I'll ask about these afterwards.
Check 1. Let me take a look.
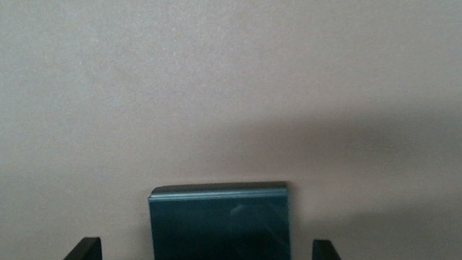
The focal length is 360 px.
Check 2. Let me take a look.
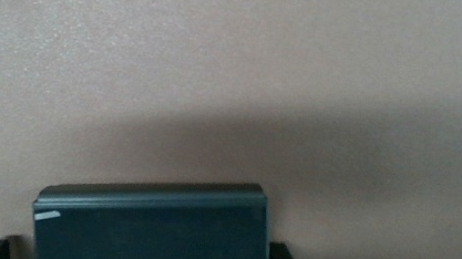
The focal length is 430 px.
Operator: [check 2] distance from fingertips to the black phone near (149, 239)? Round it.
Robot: Looks like 4 centimetres.
